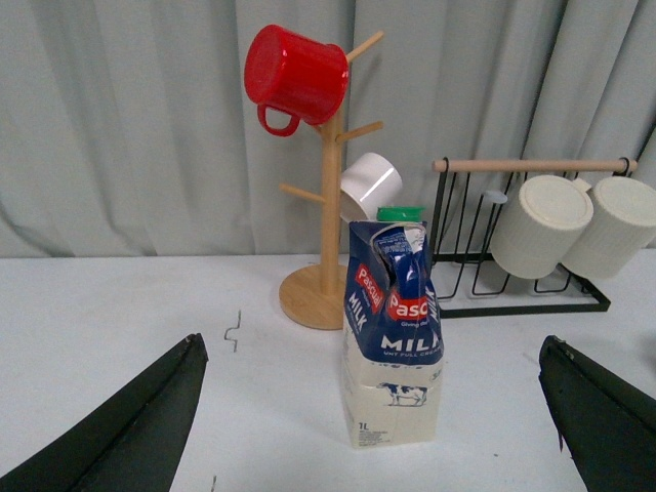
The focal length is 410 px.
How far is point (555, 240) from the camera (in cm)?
41.2
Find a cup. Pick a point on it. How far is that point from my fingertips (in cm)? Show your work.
Where the fingertips would meet: pixel (364, 338), depth ~ 10.2 cm
Cup: pixel (294, 74), depth ~ 33.3 cm
Forward = object depth - fingertip depth = 33.3 - 10.2 = 23.1 cm
Right of the fingertips ~ -3.6 cm
Down from the fingertips ~ -16.7 cm
Straight-line distance = sqrt(forward**2 + right**2 + down**2) = sqrt(23.1**2 + (-3.6)**2 + (-16.7)**2) = 28.7 cm
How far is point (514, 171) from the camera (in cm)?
47.2
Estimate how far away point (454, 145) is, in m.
0.52
